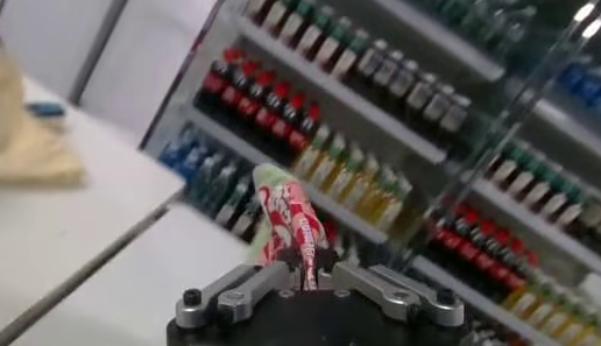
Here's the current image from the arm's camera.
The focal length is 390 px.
(1) Is the point at (96, 280) or the point at (175, 238) the nearer one? Use a full sentence.
Solution: Between the point at (96, 280) and the point at (175, 238), the one closer to the camera is the point at (96, 280).
(2) Estimate the camera's range to the point at (535, 286). Use a full sentence.
Solution: The distance from the camera to the point at (535, 286) comes out to 1.47 m.
(3) Could you tell me how far apart the point at (588, 318) and the point at (175, 238) really are? Use a full sentence.
Solution: The actual distance between the point at (588, 318) and the point at (175, 238) is close to 1.64 m.
(4) Depth estimate for the point at (191, 134), please. Use a full sentence.
Solution: The z-distance from the camera to the point at (191, 134) is 1.54 m.
